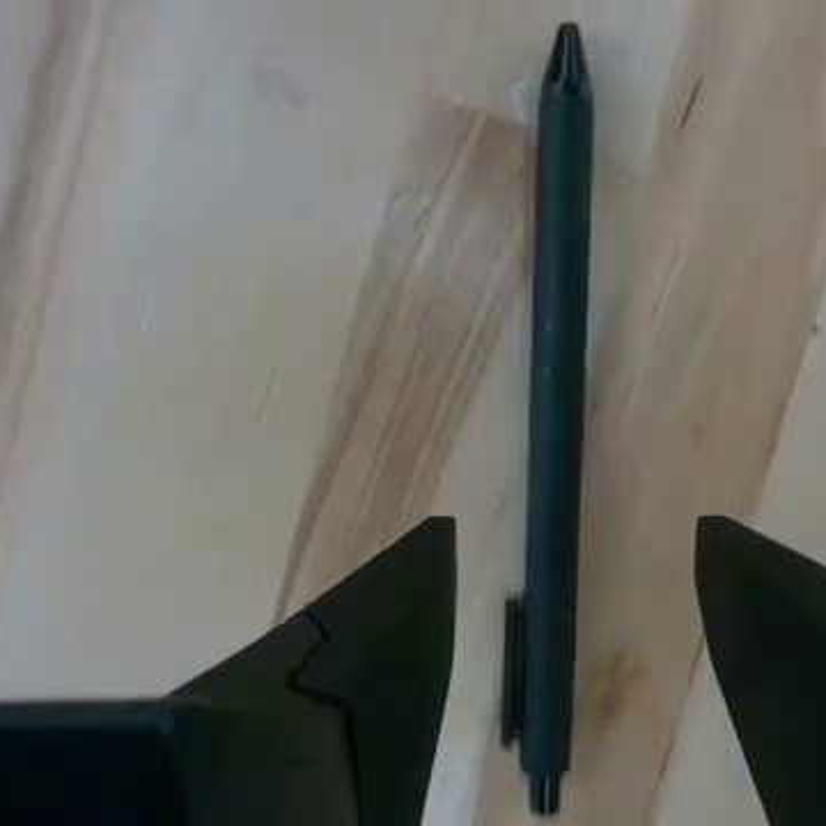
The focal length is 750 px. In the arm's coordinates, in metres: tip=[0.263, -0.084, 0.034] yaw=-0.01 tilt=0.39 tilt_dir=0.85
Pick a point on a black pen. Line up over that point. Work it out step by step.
Black pen: pixel (538, 616)
Where the gripper would land: (525, 516)
Error right in the image ~ 0.002 m
Error up in the image ~ -0.019 m
Image right, in the arm's axes = (cos(yaw), sin(yaw)) = (cos(-0.01), sin(-0.01)) = (1.000, -0.010)
Image up, in the arm's axes = (-sin(yaw), cos(yaw)) = (0.010, 1.000)
Move = error right * image right + error up * image up = 0.002 * (1.000, -0.010) + (-0.019) * (0.010, 1.000) = (0.002, -0.019) m
Target = tip + move = (0.263, -0.084) + (0.002, -0.019) = (0.265, -0.103) m
Distance to move = sqrt(0.002**2 + (-0.019)**2) = 0.019 m
Already lined up (within 0.02 m)? 0.019 < 0.02, so yes
